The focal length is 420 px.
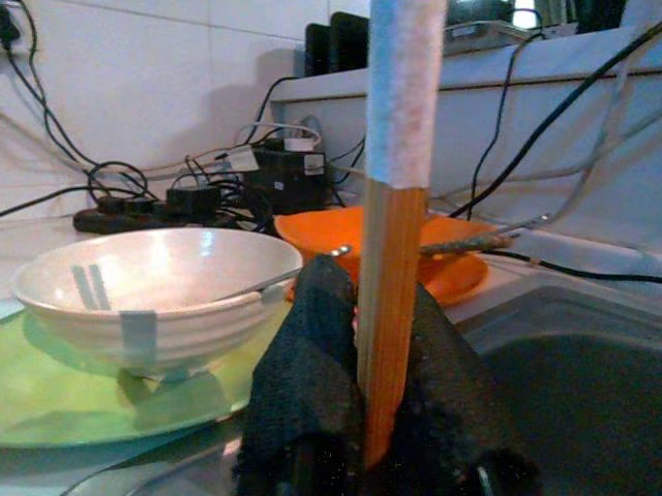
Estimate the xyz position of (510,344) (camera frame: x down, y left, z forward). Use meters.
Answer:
(0.075, -0.134, 0.305)

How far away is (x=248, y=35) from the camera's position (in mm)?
781

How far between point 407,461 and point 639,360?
32.8 centimetres

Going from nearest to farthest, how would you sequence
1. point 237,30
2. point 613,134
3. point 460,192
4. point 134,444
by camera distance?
point 134,444, point 613,134, point 460,192, point 237,30

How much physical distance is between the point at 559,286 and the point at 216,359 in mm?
313

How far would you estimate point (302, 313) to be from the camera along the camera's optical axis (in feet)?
0.238

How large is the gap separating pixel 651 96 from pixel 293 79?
0.627 meters

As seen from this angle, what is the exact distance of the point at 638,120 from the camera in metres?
0.351

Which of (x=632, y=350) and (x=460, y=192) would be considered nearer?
(x=632, y=350)

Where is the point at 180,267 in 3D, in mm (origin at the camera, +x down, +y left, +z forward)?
(17, 107, 300)

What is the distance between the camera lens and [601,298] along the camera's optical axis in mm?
359

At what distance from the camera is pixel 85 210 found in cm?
59.1

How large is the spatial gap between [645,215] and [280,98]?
63.0 cm

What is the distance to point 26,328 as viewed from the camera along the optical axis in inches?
11.18

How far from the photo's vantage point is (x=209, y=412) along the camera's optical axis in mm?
204

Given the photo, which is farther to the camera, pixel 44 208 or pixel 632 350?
pixel 44 208

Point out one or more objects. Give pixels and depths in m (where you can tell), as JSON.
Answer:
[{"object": "orange bowl", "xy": [331, 229]}, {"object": "white bowl", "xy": [145, 284], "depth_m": 0.293}, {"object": "green plate", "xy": [62, 403], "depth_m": 0.209}, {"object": "wooden stick", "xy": [393, 300], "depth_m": 0.058}]

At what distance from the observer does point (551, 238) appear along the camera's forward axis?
1.421 ft
